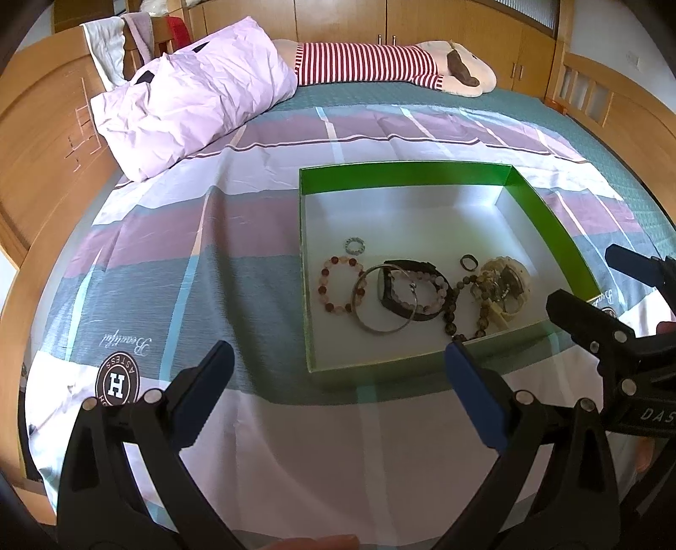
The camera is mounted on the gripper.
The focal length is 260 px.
- What is the distance between the spot at pixel (509, 302) and the spot at pixel (338, 482), measured point to point in centimetres? Format: JSON
- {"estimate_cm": 22.2}
- i need the depth for the spot at pixel (141, 378)
Answer in centimetres. Format: JSON
- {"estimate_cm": 19.1}
- Tell me how far into the scene the spot at pixel (433, 194) sits, measured from the camera. Answer in centimetres. Format: JSON
- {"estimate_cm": 29.4}
- Compare the depth of the spot at pixel (338, 482) and the spot at pixel (404, 68); which is closer to the camera? Format: JSON
- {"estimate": "spot at pixel (338, 482)"}
- I'd like the distance from the camera to the spot at pixel (457, 353). Answer in centimetres. Format: JSON
- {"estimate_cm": 9.7}
